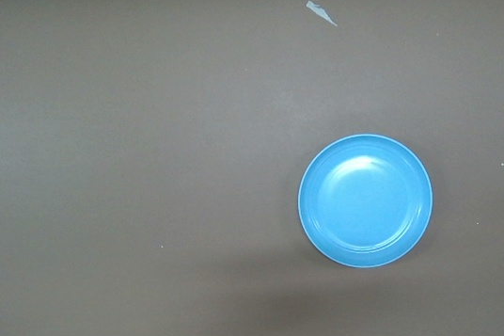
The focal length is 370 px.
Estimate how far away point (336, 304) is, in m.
0.579
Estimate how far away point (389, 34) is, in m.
0.531
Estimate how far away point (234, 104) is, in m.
0.547
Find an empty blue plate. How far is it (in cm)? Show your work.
Location: (366, 200)
Edge pixels: (317, 248), (413, 153)
Apparent size = √((413 - 317)² + (248 - 153)²) = 135 px
True size ≈ 19.8 cm
Depth = focal length × true size / apparent size = 370 × 19.8 / 135 = 54.3 cm
